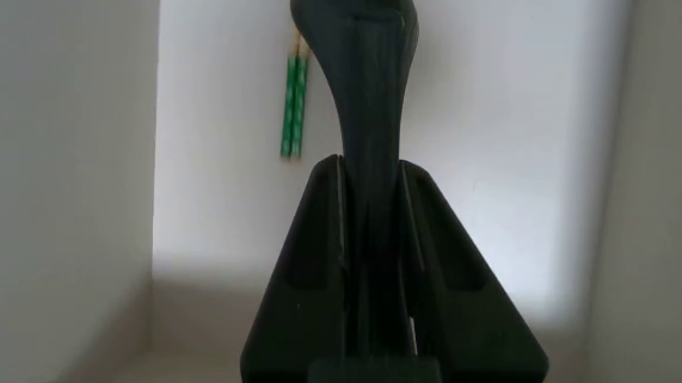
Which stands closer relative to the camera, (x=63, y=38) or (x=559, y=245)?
(x=63, y=38)

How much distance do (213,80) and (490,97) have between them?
20.2 centimetres

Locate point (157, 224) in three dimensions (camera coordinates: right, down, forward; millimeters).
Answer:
(-148, 27, 310)

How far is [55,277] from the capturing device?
0.736 ft

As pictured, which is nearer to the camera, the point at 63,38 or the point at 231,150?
the point at 63,38

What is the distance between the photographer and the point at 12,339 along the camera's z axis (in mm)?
203

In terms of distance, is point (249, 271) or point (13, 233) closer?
point (13, 233)

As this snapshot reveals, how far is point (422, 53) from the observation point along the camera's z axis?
0.268 m

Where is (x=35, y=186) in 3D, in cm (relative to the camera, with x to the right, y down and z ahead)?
(-16.4, -0.3, 20.4)

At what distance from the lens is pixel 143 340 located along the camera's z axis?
313 mm

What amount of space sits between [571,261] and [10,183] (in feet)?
1.164

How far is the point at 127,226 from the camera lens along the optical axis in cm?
27.9

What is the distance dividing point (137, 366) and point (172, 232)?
10.5cm

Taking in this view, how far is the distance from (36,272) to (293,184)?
16.3cm

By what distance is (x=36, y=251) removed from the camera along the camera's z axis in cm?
21.0

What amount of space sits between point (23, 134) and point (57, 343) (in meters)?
0.127

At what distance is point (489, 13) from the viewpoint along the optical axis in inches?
10.20

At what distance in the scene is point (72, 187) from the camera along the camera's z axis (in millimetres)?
227

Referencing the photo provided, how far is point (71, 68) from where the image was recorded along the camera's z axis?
215 mm

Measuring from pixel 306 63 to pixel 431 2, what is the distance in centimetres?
9.6

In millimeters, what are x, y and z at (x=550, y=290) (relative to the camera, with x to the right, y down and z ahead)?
(159, 75, 293)
